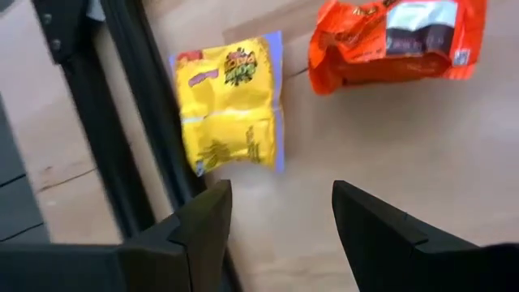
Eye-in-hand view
Operator: Using top-left origin pixel coordinates, which of the yellow packet at [231, 102] or the orange packet at [392, 36] has the maximum vertical coordinate?
Robot: the yellow packet
Operator: Would pulling the orange packet at [392, 36] toward the yellow packet at [231, 102] mean dragging it to the left in the image?
Robot: yes
Operator: Does nudging the yellow packet at [231, 102] on its left side, as the camera sees it, move it farther or closer, relative to the orange packet at [392, 36]?
Robot: closer
